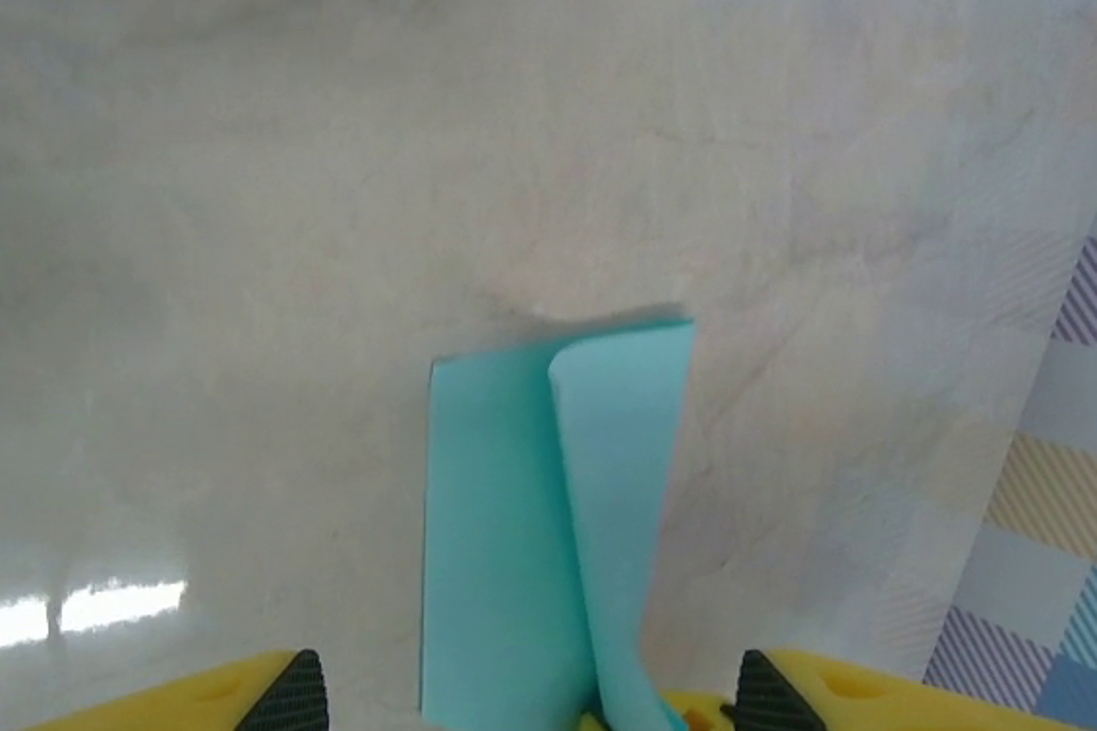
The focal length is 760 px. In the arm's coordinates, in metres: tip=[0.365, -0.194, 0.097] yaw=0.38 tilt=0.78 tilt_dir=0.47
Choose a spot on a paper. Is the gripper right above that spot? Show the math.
Paper: pixel (544, 476)
Where the gripper would land: (237, 476)
Gap right in the picture ≈ 0.083 m
Gap up in the picture ≈ -0.031 m
Picture right, in the arm's axes = (cos(yaw), sin(yaw)) = (cos(0.38), sin(0.38)) = (0.929, 0.371)
Picture up, in the arm's axes = (-sin(yaw), cos(yaw)) = (-0.371, 0.929)
Move = gap right × picture right + gap up × picture up = 0.083 × (0.929, 0.371) + (-0.031) × (-0.371, 0.929) = (0.089, 0.002) m
Target = tip + move = (0.365, -0.194) + (0.089, 0.002) = (0.454, -0.192) m
Length of the move = √(0.089² + 0.002²) = 0.089 m
Lined up (within 0.02 m)? 0.089 ≥ 0.02, so no
